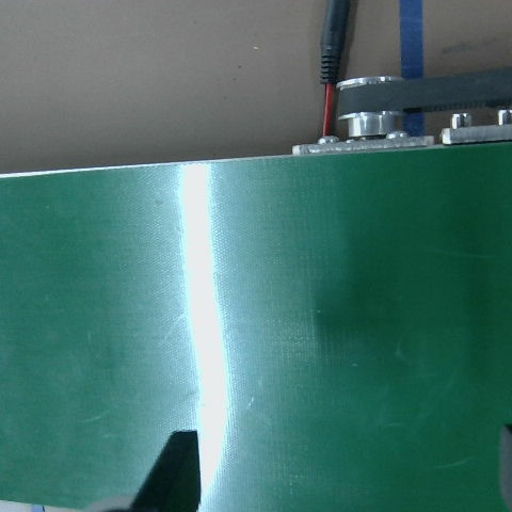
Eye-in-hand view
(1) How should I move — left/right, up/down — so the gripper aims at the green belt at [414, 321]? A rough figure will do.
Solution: Go 3 centimetres to the right and 3 centimetres up.
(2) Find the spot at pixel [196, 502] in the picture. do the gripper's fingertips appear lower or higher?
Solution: In the picture, the gripper's fingertips appear higher than the spot at pixel [196, 502].
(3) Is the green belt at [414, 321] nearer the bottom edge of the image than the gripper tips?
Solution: No.
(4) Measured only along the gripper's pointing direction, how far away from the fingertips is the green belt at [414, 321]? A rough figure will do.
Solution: 2 centimetres.
